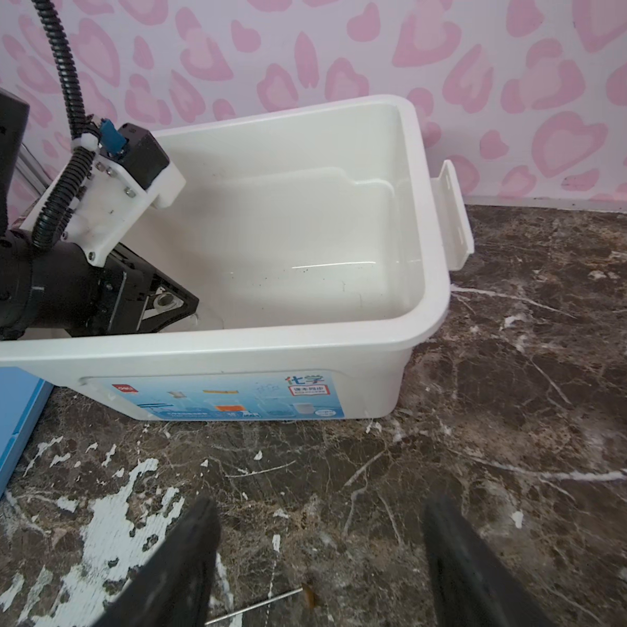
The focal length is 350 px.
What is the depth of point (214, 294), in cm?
44.2
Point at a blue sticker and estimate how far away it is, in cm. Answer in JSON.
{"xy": [285, 395], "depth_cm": 27.1}
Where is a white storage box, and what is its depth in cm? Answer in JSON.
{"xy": [312, 233], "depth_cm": 39.9}
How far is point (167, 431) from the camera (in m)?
0.36
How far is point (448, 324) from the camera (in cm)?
36.8
